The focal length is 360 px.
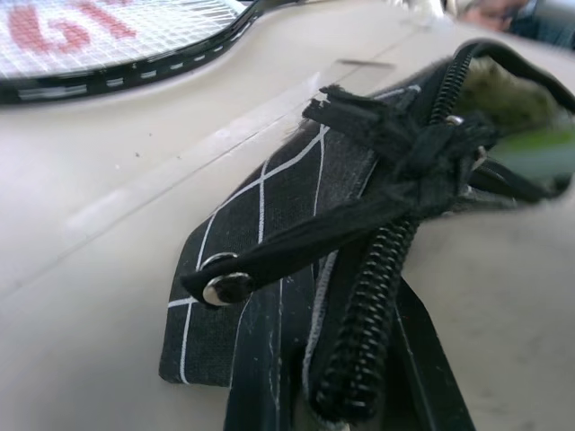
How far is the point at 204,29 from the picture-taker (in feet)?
1.084

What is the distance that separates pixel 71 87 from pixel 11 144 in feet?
0.183

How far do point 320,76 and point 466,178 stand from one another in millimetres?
269

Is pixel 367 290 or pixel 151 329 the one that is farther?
pixel 151 329

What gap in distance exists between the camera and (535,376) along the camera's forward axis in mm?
136

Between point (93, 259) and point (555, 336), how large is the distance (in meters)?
0.201

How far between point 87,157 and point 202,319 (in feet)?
0.462

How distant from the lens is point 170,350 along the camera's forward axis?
126mm

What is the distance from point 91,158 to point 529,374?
23.9 cm

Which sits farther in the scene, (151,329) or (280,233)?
(151,329)

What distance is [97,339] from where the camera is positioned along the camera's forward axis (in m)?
0.130

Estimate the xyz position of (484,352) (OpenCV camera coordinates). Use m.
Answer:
(0.078, 0.054, 0.141)

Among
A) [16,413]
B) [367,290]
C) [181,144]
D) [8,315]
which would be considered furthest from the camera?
[181,144]

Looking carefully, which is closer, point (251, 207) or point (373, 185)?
point (373, 185)

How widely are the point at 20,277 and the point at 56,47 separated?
220mm

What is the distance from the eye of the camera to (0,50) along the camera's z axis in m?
0.263

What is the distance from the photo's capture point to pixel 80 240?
16.2cm

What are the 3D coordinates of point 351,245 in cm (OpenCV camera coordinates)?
(1.1, 0.5, 6.1)

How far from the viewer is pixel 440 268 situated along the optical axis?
16.8 cm

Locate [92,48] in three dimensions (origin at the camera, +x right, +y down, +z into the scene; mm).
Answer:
(-157, -136, 282)

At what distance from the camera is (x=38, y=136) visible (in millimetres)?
214

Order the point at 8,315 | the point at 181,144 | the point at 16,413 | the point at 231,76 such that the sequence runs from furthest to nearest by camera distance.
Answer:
the point at 231,76 → the point at 181,144 → the point at 8,315 → the point at 16,413

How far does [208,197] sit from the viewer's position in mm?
191
